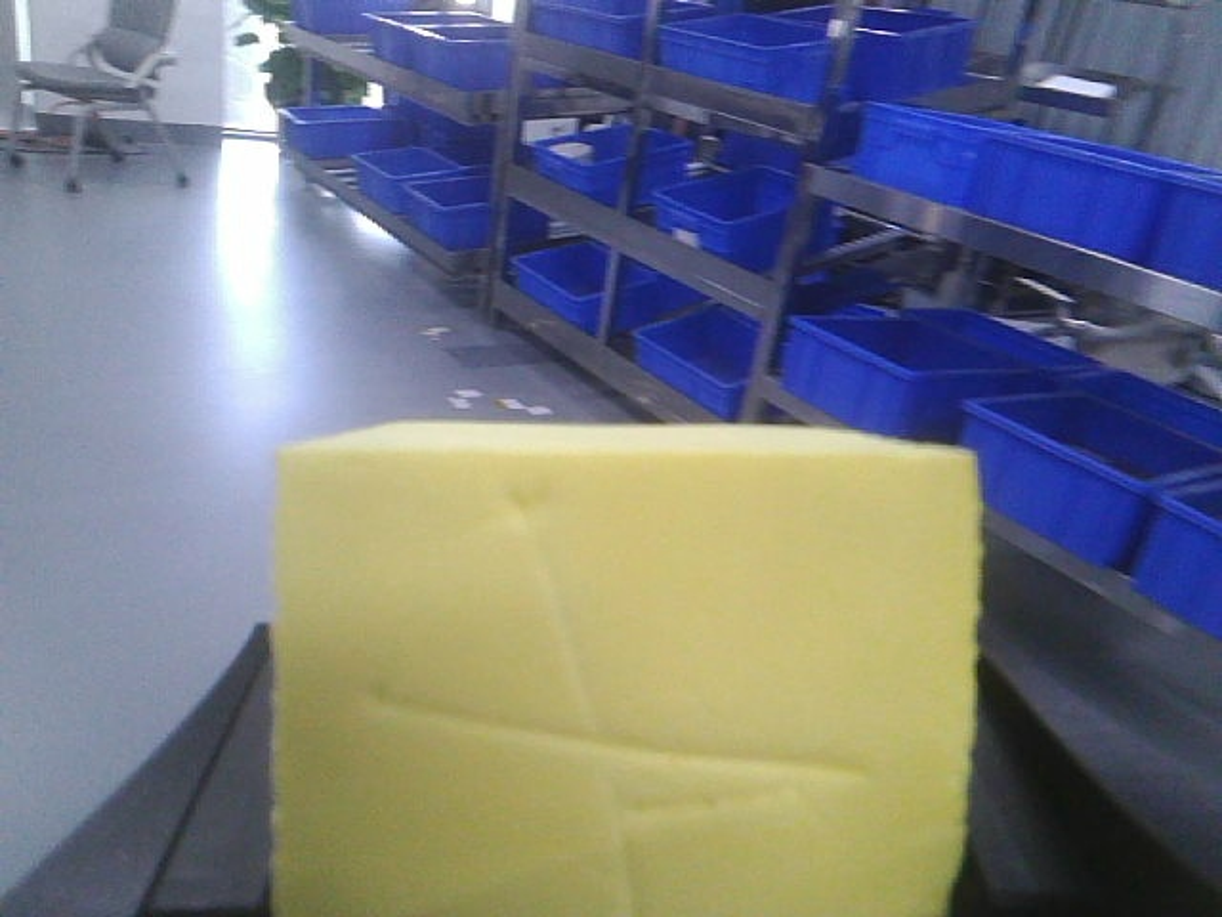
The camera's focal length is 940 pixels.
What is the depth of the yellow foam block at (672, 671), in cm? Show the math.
Real size ≈ 6.1 cm
Opposite edges: (275, 668), (974, 674)
Size in the image = √((974 - 275)² + (674 - 668)²) = 699 px
Depth = focal length × real size / size in the image = 940 × 6.1 / 699 = 8.2 cm
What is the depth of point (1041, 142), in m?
1.60
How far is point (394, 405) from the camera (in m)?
2.51
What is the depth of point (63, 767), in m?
1.35
